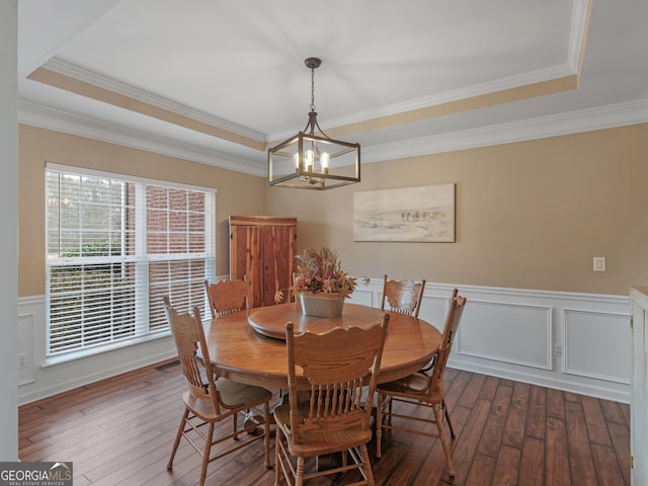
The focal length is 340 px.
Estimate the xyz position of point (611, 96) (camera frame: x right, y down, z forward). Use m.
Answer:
(2.35, -1.20, 2.76)

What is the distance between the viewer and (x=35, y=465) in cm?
163

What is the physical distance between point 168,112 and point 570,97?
358 cm

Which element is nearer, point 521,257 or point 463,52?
point 463,52

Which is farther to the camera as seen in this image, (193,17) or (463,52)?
(463,52)

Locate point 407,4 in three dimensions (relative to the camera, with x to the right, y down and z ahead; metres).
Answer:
(0.48, -1.36, 1.92)

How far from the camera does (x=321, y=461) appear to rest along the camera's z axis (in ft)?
6.91

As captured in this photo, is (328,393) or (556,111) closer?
(328,393)

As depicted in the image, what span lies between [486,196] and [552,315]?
131 centimetres

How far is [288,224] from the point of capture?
14.9 feet

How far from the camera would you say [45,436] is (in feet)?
7.75

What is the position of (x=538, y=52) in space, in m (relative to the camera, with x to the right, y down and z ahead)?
(1.53, -1.36, 2.40)

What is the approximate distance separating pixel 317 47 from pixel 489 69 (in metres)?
1.38

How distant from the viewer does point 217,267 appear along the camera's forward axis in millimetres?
4480

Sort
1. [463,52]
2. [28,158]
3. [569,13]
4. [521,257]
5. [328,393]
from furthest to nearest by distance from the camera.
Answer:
[521,257], [28,158], [463,52], [569,13], [328,393]

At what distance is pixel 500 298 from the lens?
3475 mm

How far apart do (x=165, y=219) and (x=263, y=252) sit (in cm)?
123

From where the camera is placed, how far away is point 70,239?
10.3 ft

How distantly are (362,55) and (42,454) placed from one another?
3.44 meters

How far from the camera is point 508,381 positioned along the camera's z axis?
336 centimetres

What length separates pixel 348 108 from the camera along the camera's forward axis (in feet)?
11.3

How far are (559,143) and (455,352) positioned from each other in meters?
2.36

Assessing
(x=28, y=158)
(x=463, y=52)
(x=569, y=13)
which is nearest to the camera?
(x=569, y=13)
